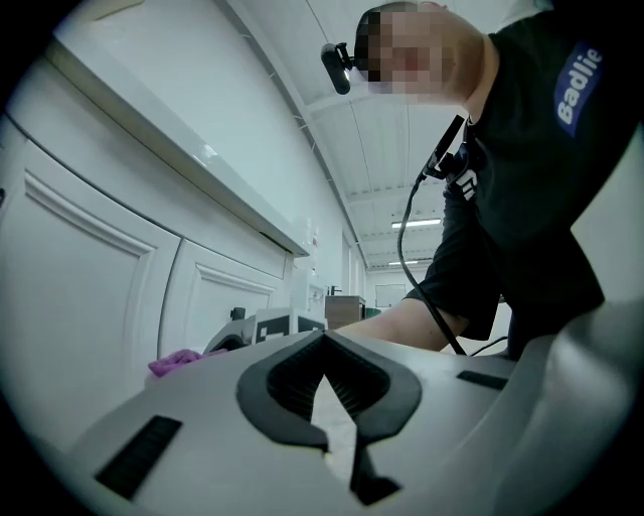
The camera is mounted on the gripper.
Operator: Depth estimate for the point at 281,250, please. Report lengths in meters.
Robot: The z-distance from the camera to the point at 281,250 is 0.456 m.
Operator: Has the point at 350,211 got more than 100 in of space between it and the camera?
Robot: yes
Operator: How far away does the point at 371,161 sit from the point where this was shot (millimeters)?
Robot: The point at 371,161 sits 2473 mm from the camera.
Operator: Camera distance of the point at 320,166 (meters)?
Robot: The point at 320,166 appears at a camera distance of 2.454 m.
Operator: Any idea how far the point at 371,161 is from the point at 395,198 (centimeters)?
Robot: The 3D distance between the point at 371,161 and the point at 395,198 comes to 94.5 cm.
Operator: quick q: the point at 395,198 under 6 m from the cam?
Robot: yes
